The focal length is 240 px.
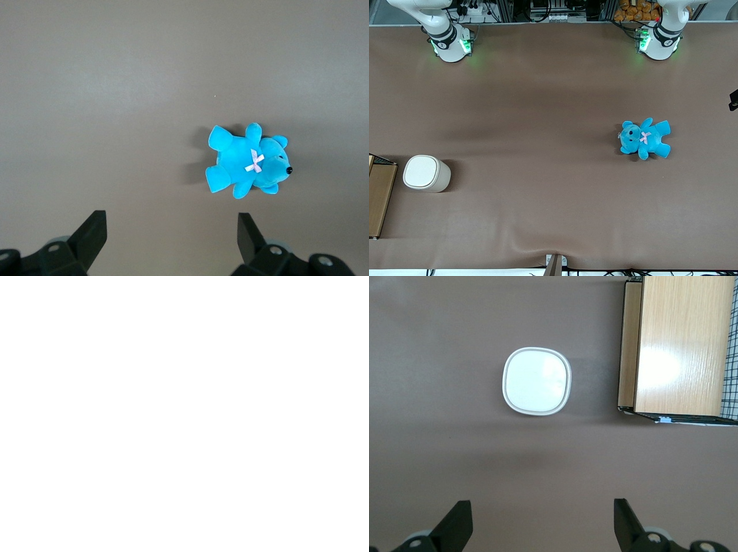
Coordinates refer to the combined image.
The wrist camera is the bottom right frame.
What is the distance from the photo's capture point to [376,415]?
62.5 centimetres

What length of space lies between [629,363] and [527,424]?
287mm

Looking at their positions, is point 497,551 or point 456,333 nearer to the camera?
point 456,333

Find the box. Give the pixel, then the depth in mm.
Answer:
[679, 339], 417 mm

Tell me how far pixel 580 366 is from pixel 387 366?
0.485m

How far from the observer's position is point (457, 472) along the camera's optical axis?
0.627 m

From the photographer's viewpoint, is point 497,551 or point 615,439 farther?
point 497,551

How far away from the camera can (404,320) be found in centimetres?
60.2

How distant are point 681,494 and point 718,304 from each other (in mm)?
444

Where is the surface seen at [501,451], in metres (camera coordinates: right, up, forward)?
(-0.132, -0.096, 0.617)

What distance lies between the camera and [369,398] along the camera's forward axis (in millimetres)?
622

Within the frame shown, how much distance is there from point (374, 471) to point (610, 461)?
2.014 ft

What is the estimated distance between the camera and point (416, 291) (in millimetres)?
594

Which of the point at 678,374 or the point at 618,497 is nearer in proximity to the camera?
the point at 678,374

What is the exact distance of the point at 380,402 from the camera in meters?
0.622

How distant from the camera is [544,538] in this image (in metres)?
0.629

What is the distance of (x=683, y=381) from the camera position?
423 mm

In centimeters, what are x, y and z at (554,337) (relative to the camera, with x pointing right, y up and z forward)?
(0.3, 18.7, 58.6)
